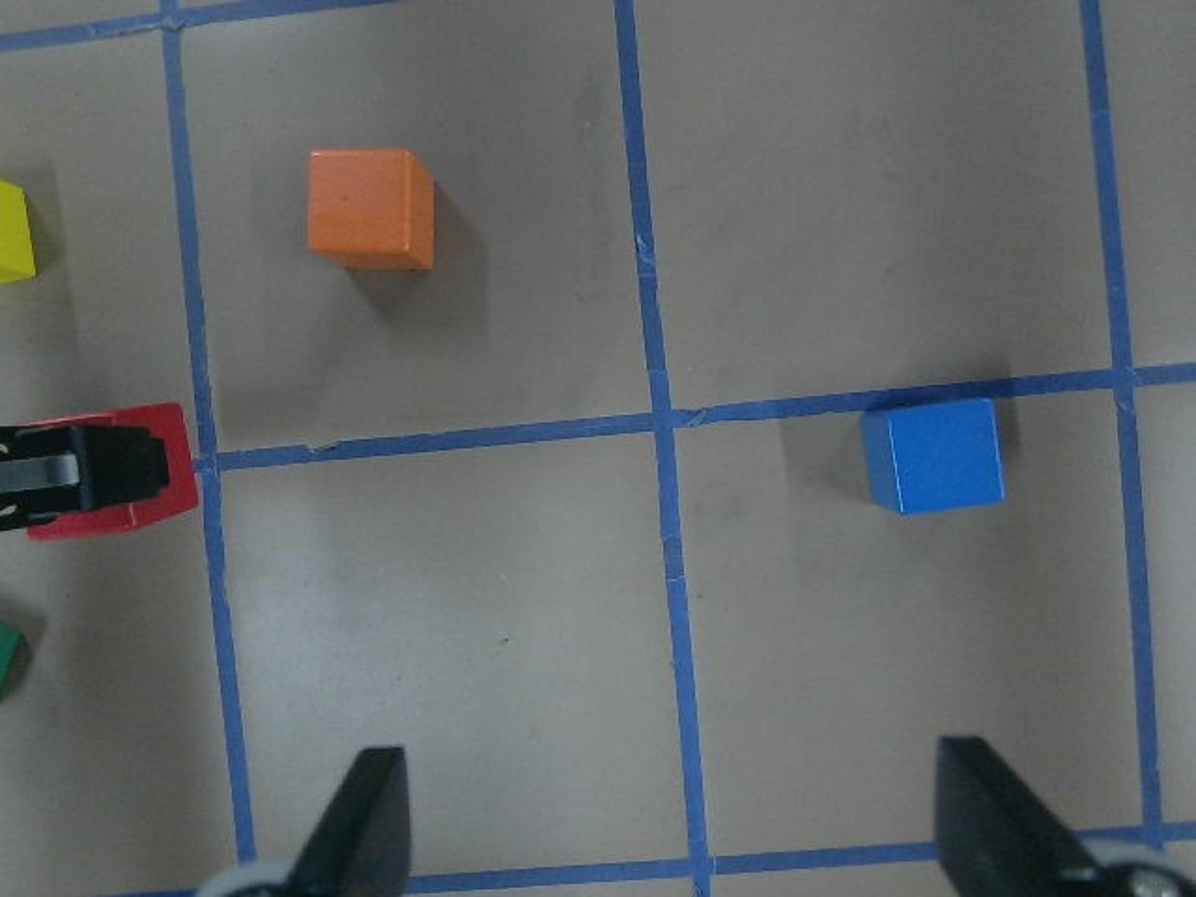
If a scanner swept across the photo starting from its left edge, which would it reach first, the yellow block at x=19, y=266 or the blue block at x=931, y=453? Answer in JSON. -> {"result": "the yellow block"}
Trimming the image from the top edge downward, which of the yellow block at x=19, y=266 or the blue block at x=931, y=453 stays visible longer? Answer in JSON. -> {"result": "the blue block"}
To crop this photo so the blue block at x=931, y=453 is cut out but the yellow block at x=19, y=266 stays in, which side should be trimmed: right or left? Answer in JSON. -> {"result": "right"}
